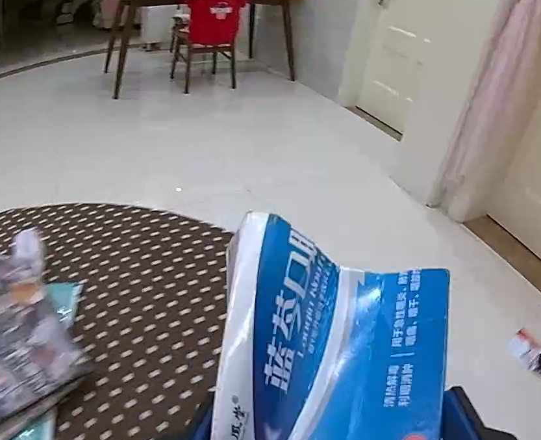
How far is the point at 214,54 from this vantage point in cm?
327.6

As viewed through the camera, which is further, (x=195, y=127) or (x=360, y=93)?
(x=360, y=93)

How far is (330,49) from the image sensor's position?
9.348 ft

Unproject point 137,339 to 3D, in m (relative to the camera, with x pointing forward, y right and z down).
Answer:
(0.228, -0.083, 0.069)

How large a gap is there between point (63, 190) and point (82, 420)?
1.75 meters

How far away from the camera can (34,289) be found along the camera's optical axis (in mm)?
218

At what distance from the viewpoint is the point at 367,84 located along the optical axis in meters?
2.76

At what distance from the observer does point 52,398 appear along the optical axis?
0.17 meters

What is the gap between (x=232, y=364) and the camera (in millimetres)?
97

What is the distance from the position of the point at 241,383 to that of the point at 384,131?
2.68 meters

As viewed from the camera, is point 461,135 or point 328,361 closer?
point 328,361

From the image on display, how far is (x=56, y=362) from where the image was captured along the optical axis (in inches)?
7.29

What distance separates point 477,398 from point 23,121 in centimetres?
304.7

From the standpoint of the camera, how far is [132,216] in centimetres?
32.6

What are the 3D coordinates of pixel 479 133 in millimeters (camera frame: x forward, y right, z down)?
(1518, 862, -402)

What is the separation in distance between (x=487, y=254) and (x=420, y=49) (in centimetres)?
143.0

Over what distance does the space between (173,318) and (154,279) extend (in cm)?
3.8

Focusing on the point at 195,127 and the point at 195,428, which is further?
the point at 195,127

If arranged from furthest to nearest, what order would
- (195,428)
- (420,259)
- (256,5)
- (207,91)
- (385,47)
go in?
(256,5) → (207,91) → (385,47) → (420,259) → (195,428)

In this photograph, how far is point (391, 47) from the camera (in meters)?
2.47

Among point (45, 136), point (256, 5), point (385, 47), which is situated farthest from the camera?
point (256, 5)

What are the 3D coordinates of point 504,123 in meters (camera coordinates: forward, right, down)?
(1.502, 0.982, -0.463)

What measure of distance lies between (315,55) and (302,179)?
1.59 metres
